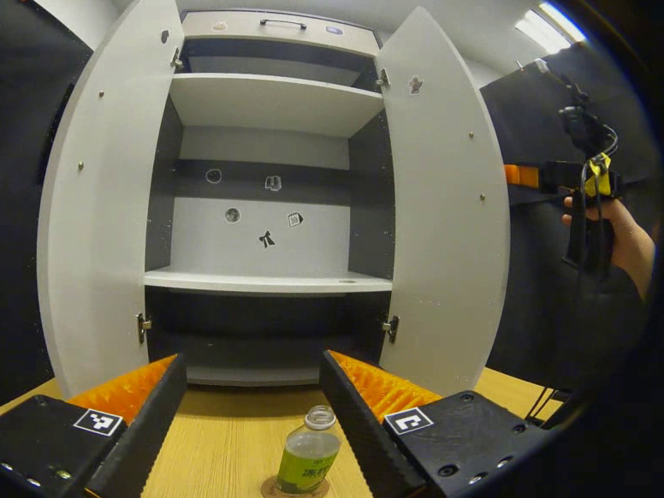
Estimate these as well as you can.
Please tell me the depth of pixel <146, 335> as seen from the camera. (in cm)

About 35.8 centimeters.

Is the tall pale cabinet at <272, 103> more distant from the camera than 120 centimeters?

No.

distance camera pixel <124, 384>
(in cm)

The camera is 8.3 centimeters from pixel <124, 384>.

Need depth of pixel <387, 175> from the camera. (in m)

About 0.547 meters from the camera.

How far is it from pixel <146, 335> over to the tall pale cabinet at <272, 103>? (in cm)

That's roughly 58.1 centimeters.

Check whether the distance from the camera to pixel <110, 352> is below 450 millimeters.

Yes.

